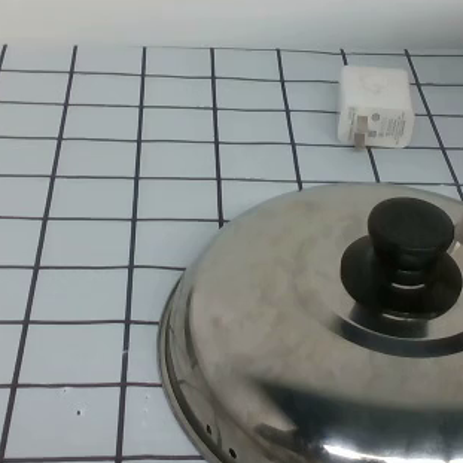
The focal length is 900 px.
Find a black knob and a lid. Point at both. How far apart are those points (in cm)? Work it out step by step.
Black knob: pixel (411, 231), depth ≈ 37.4 cm
Lid: pixel (371, 346), depth ≈ 36.3 cm
Offset in the image plane ≈ 5.0 cm
Depth offset = 37.4 - 36.3 = 1.1 cm
Distance = √(offset in the image plane² + depth offset²) = √(5.0² + 1.1²) = 5.1 cm
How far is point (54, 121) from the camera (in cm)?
57.6
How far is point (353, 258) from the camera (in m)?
0.401
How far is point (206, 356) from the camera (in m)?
0.373
